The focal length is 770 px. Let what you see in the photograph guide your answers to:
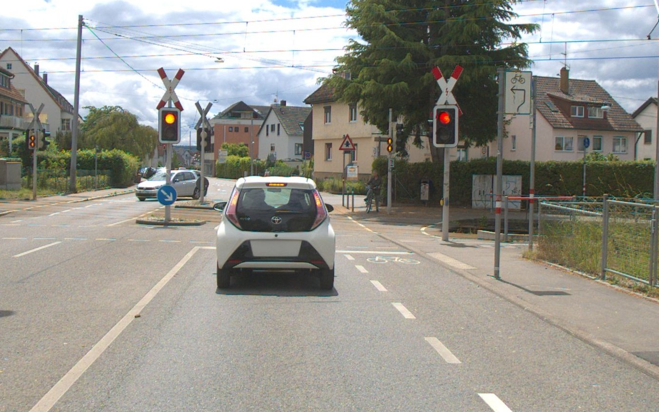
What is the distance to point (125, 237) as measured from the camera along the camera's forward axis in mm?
18080

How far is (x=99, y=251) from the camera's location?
14.7 m

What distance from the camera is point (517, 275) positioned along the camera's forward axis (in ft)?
40.3

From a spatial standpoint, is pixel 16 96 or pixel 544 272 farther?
pixel 16 96

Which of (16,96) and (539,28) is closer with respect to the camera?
(539,28)

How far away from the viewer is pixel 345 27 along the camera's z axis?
34940 millimetres

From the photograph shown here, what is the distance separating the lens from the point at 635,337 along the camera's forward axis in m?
7.68

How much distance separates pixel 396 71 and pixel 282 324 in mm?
24103

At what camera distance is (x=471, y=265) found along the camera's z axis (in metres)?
13.8

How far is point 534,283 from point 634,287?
132 cm

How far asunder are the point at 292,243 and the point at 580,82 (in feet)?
220

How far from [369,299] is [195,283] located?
262 centimetres

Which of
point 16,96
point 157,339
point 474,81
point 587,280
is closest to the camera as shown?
point 157,339

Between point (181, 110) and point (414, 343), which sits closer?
point (414, 343)

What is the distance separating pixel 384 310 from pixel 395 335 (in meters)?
1.33

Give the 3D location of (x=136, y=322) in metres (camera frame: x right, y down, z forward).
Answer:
(-1.98, 1.14, 7.90)

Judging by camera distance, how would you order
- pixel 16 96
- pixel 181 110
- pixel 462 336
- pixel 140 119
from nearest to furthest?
pixel 462 336
pixel 181 110
pixel 16 96
pixel 140 119

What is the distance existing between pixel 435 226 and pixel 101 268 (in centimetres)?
1621

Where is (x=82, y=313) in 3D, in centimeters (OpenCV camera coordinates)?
(-269, 111, 834)

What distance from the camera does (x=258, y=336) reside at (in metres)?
7.44

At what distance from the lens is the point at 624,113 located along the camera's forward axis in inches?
2759

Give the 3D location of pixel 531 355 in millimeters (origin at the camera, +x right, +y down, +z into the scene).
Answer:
(1779, 1252, 6981)

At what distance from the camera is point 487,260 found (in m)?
14.5
